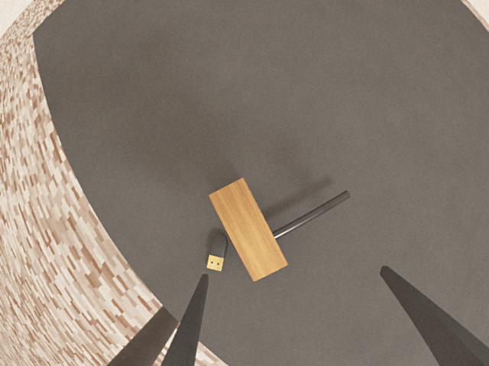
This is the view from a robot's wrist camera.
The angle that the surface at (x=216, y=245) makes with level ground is 2°.
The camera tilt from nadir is 6°.
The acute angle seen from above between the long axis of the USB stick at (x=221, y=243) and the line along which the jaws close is 80°.
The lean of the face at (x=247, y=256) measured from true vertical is 90°.
